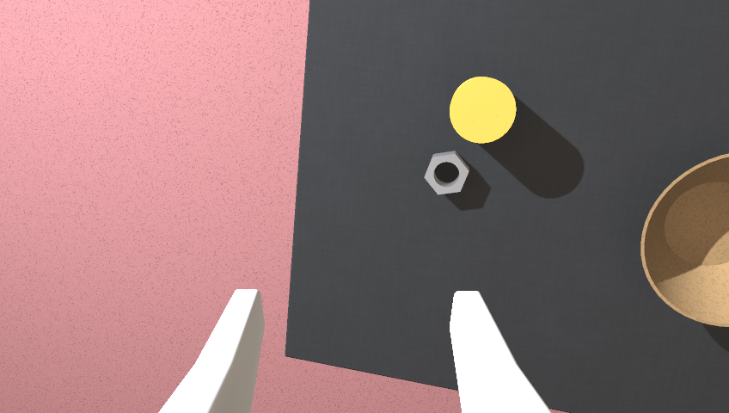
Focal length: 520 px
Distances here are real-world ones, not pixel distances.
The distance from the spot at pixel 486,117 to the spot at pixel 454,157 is 5 cm.
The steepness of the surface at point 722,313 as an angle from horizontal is 60 degrees.
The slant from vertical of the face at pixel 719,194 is 90 degrees.
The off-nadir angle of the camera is 18 degrees.
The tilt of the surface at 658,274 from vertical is 31 degrees.
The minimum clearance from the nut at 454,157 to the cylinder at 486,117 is 2 cm.
